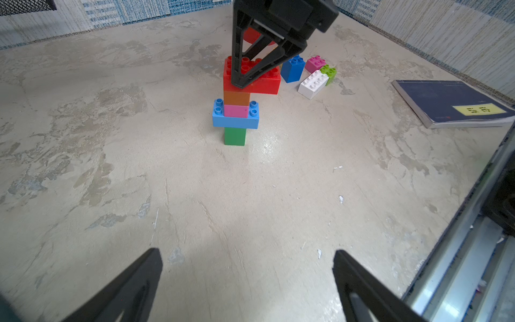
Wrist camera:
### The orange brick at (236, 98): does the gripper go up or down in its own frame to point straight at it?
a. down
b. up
b

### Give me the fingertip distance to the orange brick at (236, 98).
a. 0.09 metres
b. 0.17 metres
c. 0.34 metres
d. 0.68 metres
b

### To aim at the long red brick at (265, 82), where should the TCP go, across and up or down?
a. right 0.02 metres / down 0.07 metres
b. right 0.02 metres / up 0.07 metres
b

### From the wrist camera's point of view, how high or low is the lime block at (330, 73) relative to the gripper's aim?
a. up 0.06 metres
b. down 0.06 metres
a

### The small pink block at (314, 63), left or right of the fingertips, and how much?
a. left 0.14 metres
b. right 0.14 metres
b

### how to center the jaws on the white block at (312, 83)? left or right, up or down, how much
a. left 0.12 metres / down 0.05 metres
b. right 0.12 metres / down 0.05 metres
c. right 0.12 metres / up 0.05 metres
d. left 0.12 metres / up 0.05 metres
c

